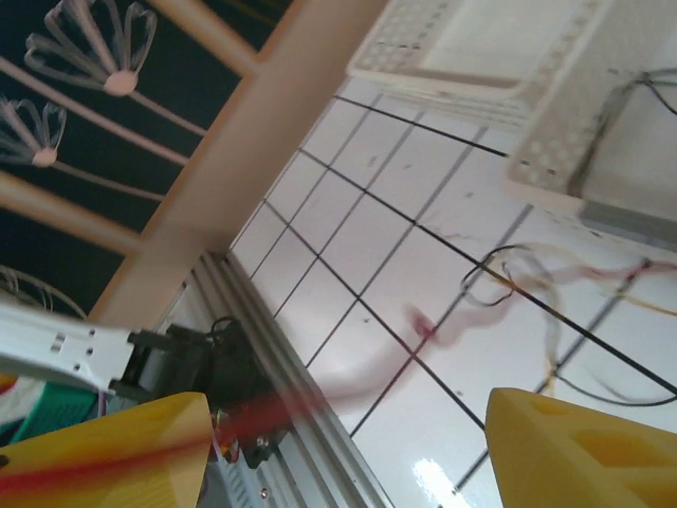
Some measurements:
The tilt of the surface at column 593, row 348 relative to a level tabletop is 0 degrees.
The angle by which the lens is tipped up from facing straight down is 50 degrees.
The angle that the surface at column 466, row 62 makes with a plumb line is 89 degrees.
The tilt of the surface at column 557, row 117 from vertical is 4 degrees.
